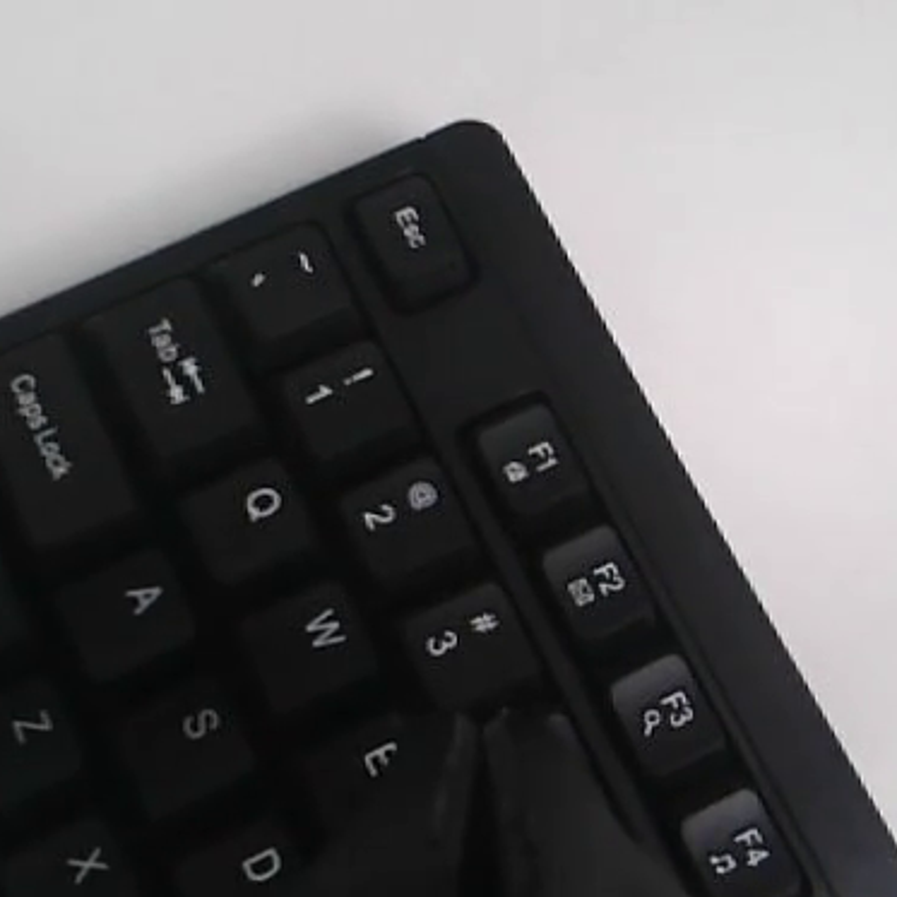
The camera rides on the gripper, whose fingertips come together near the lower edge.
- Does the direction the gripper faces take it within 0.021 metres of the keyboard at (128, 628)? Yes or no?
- no
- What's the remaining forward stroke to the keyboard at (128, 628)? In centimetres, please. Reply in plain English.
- The fingertips would draw level with the keyboard at (128, 628) after a forward move of 4.0 centimetres.
